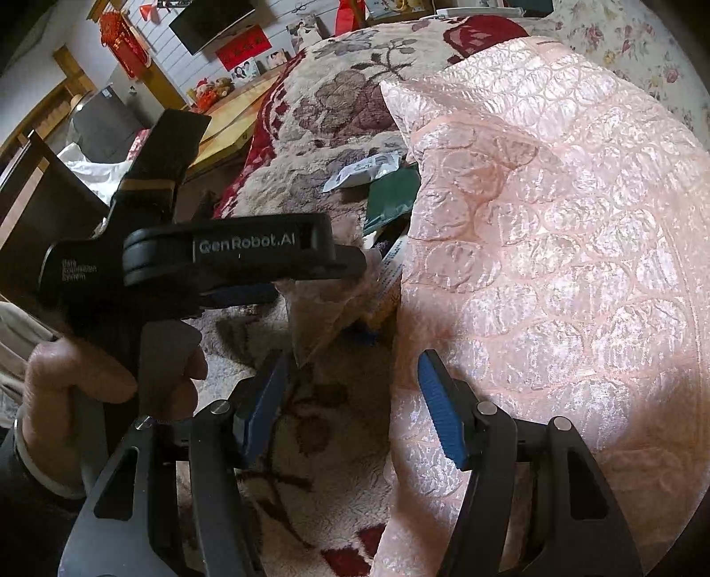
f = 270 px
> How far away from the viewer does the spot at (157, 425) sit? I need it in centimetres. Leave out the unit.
6.6
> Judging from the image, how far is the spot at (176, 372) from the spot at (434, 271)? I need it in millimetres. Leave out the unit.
138
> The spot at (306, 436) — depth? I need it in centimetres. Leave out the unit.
16.1
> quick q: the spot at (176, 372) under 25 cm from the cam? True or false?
True.
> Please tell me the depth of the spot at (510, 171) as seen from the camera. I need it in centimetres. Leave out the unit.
13.3
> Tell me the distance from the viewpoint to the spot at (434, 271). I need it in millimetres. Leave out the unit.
138
